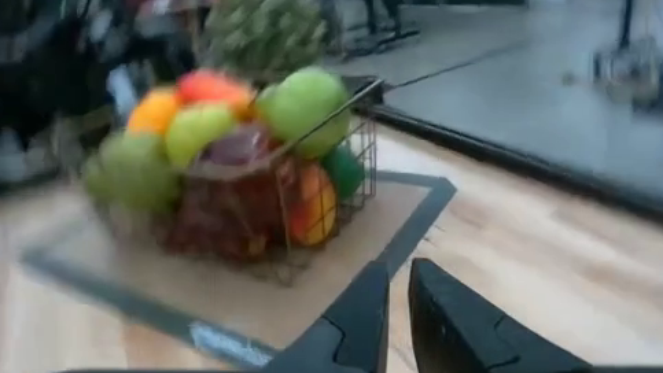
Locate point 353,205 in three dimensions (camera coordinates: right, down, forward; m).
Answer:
(0.025, 0.021, 0.497)

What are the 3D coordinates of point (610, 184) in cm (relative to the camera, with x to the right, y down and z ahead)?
(29.2, -0.2, 45.3)

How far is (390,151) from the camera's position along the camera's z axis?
635 millimetres

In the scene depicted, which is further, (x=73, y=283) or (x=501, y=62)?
(x=501, y=62)

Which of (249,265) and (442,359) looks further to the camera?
(249,265)

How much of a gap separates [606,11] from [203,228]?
4.384 metres

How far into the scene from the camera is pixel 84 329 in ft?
1.154

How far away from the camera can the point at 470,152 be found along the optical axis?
58.7cm

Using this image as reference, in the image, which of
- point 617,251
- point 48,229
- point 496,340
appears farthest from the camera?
point 48,229

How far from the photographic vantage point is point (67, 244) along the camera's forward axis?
0.479 metres

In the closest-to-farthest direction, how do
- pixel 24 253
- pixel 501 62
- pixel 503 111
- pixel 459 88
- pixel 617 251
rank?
pixel 617 251
pixel 24 253
pixel 503 111
pixel 459 88
pixel 501 62

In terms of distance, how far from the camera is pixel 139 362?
31.5 cm

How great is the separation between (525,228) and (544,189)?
0.298 ft

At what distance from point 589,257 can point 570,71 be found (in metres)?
3.347

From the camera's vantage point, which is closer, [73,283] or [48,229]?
[73,283]

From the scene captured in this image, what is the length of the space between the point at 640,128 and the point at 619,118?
0.459 ft

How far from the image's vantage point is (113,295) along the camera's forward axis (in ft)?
1.278

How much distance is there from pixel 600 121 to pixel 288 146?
264.3 centimetres

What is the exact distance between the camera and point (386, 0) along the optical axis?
3.804 meters

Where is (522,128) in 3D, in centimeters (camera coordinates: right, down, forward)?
(108.2, -33.0, 249.5)

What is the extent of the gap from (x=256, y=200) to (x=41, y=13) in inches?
14.91

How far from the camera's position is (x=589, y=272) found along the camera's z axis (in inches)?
13.90

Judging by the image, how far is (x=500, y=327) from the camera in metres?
0.069
